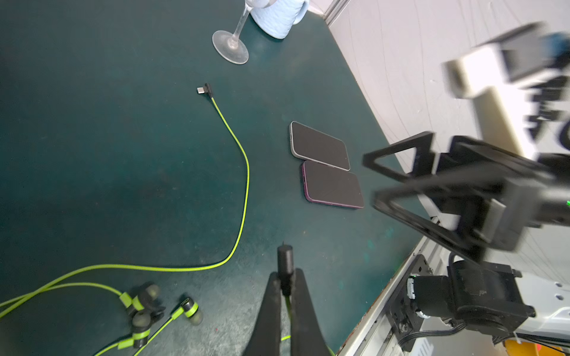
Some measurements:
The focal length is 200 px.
Is the purple-edged phone near 331,184 to the gripper's left or to its right? Answer: right
After a 50 cm push forward along its pointing axis, is the end effector still shy of the purple-edged phone near 331,184? Reply YES or NO. Answer: NO
